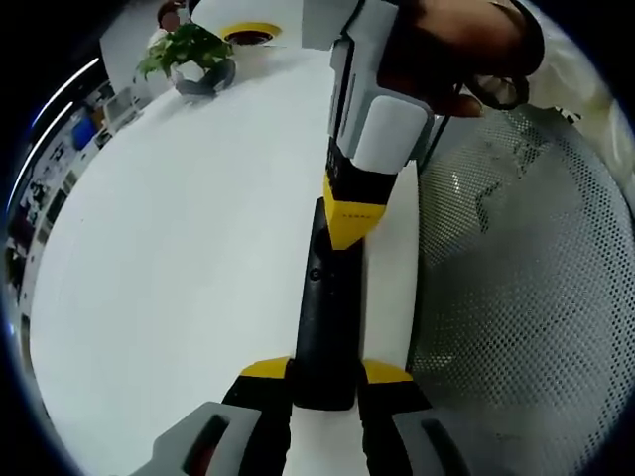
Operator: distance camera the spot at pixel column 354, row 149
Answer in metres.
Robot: 0.066 metres.
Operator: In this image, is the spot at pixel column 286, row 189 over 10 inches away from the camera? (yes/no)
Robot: No.
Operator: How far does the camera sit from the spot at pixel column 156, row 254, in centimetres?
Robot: 16.3 centimetres.
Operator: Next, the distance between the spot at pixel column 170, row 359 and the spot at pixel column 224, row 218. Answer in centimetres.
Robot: 13.8 centimetres.
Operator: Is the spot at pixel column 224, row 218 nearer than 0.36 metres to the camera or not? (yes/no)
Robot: Yes.
